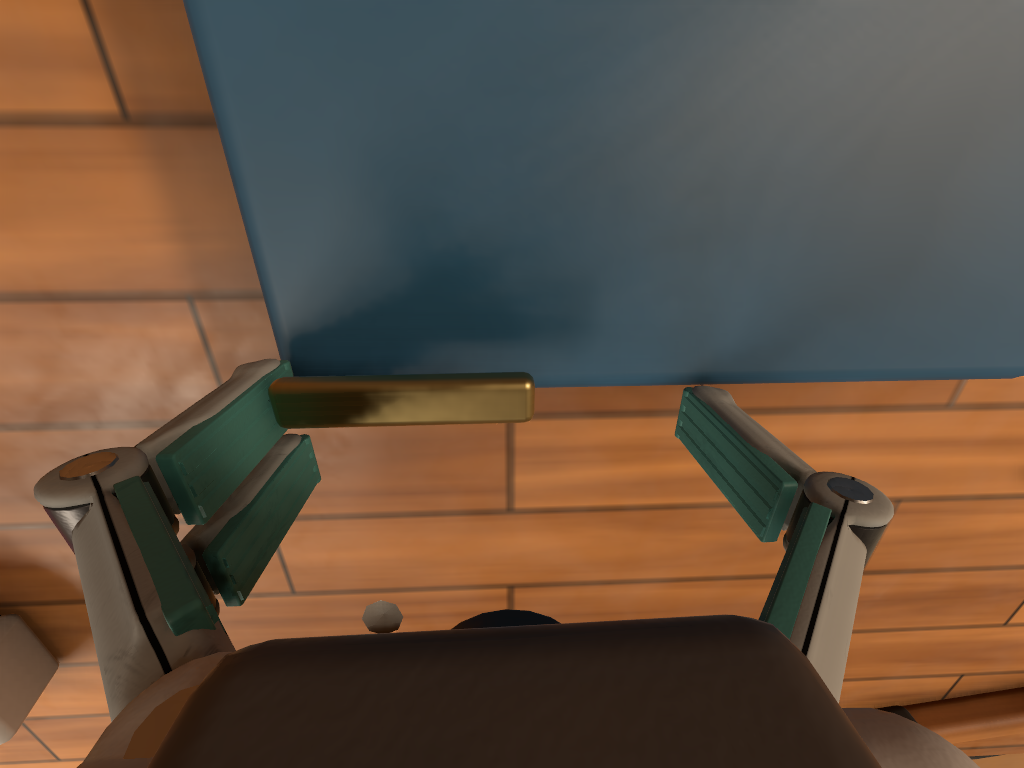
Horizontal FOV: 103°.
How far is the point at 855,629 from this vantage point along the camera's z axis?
0.926 feet

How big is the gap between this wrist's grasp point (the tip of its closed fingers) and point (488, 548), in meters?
0.13

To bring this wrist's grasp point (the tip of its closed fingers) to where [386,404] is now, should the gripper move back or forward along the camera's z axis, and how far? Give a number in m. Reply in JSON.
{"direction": "back", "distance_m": 0.026}

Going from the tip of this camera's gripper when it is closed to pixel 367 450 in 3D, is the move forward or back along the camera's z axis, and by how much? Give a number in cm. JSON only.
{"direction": "forward", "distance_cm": 6.8}

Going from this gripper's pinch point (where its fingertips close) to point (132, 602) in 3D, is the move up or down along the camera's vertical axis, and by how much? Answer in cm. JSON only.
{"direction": "down", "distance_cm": 1.6}

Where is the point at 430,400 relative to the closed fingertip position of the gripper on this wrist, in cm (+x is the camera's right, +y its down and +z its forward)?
(-1.6, -0.6, -2.6)

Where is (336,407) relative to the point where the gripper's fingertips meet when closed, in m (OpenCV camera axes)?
(-0.041, -0.004, -0.026)

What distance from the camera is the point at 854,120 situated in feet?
0.34

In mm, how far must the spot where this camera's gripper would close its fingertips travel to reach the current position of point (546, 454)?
81

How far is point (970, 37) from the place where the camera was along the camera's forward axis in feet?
0.32

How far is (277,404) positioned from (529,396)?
0.07 metres

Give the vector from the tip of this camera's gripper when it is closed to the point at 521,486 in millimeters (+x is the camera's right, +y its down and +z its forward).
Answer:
(10, 44, 82)

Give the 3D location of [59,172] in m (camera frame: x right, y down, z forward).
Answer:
(-0.160, -0.075, 0.144)

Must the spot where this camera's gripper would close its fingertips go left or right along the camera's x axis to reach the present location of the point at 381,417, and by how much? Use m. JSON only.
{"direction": "left", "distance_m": 0.030}

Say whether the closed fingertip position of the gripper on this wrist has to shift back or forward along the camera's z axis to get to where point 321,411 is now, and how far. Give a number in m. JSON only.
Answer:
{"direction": "back", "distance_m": 0.026}

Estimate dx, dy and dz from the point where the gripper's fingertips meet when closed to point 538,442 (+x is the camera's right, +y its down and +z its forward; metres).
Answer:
(0.018, 0.019, 0.070)

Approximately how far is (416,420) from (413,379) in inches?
0.44

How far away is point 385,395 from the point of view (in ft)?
0.34

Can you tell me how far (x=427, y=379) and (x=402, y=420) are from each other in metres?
0.01

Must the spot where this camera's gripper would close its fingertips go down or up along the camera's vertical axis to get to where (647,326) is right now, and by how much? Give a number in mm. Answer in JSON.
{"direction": "up", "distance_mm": 28}
